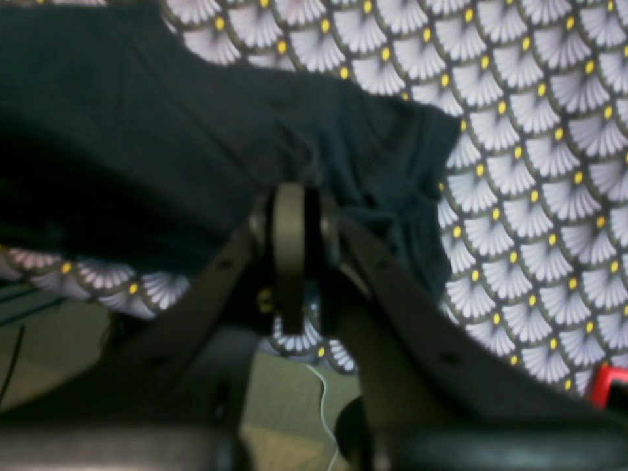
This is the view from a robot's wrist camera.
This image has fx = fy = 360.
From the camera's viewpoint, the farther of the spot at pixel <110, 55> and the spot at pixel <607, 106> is the spot at pixel <607, 106>.
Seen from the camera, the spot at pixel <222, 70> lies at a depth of 20cm.
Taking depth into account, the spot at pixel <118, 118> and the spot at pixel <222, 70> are 6cm apart.
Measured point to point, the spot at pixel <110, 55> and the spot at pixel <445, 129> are 18cm apart.
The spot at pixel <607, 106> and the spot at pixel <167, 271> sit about 28cm from each other.
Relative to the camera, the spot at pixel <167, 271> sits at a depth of 20cm.
